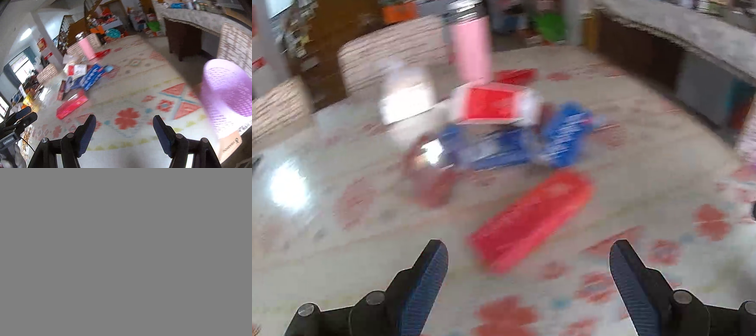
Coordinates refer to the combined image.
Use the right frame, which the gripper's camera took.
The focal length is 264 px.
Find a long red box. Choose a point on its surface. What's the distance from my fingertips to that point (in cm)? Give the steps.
Where the fingertips would meet: pixel (529, 242), depth ≈ 13.1 cm
Long red box: pixel (531, 220), depth ≈ 24.7 cm
Forward = object depth - fingertip depth = 24.7 - 13.1 = 11.6 cm
Right of the fingertips ≈ 0.2 cm
Down from the fingertips ≈ 1.0 cm
Distance = sqrt(forward^2 + right^2 + down^2) = sqrt(11.6^2 + 0.2^2 + 1.0^2) = 11.6 cm
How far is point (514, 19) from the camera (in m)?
3.526
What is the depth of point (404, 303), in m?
0.068
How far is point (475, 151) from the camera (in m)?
0.326
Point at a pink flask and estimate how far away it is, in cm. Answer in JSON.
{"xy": [469, 44], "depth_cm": 45.6}
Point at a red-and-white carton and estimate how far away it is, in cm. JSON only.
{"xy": [495, 102], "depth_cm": 31.3}
